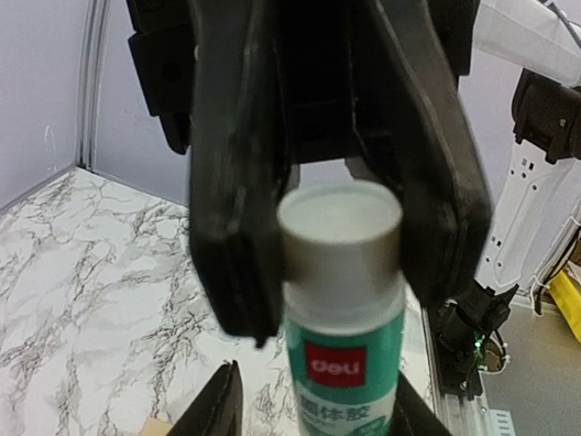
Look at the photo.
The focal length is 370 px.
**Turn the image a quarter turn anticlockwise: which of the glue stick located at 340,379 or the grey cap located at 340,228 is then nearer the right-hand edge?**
The glue stick.

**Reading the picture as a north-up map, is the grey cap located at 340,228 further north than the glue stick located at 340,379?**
Yes.

